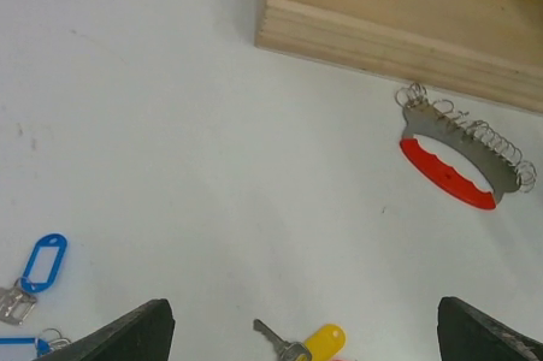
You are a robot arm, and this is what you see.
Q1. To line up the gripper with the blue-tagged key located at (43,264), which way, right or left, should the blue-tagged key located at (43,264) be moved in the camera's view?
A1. Right.

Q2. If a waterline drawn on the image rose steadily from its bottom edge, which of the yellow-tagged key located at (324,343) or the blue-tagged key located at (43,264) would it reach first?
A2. The yellow-tagged key.

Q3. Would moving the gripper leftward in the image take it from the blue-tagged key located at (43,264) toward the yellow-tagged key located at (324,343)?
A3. No.

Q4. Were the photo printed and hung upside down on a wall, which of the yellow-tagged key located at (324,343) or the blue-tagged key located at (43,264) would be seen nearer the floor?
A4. The blue-tagged key.

